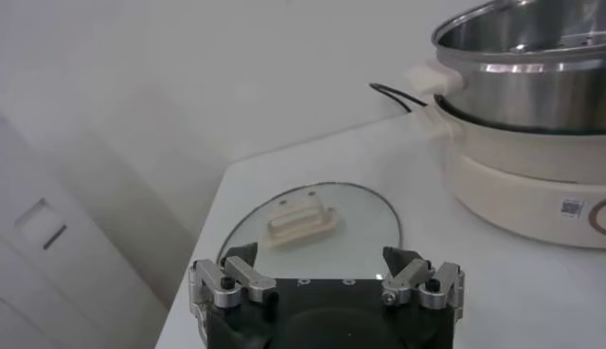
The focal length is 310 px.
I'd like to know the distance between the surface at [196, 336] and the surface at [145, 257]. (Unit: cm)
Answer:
65.4 centimeters
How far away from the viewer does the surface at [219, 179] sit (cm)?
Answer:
79.8 centimeters
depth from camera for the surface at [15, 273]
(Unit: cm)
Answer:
53.6 centimeters
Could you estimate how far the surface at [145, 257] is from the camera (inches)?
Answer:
37.0 inches
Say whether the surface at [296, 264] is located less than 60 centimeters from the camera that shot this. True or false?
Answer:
true
